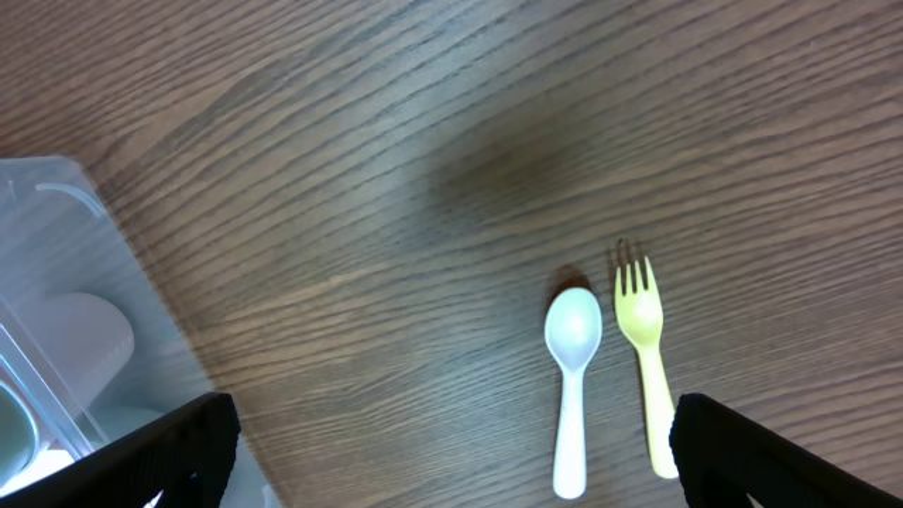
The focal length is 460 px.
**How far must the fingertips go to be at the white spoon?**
0.178 metres

